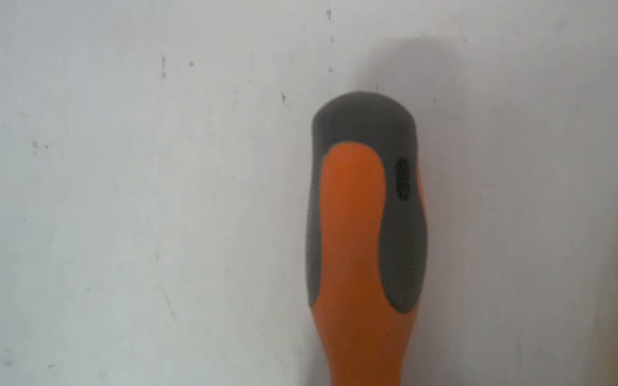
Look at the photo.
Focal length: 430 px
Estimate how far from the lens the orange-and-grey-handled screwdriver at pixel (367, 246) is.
That's 8.3 centimetres.
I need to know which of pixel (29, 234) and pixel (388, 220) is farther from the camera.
Pixel (29, 234), I'd say.
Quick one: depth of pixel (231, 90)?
I'd say 11.7 centimetres.
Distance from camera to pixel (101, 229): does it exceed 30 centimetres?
no
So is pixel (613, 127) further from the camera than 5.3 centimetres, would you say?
yes
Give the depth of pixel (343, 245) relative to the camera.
The depth is 8.4 centimetres.
